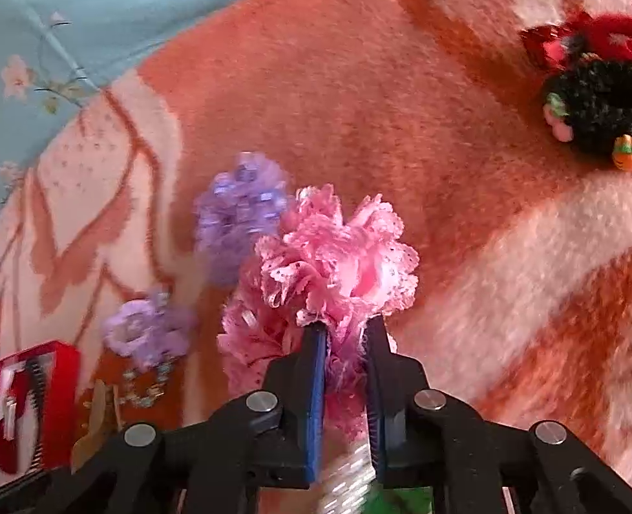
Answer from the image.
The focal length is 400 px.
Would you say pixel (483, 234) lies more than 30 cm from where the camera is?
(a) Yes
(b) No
b
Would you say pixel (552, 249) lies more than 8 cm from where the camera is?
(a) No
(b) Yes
b
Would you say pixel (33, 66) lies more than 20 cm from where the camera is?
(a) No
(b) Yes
b
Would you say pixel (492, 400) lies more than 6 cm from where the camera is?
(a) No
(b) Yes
b
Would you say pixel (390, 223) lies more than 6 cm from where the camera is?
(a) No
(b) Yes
b
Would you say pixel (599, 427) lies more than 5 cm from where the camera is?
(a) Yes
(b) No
a
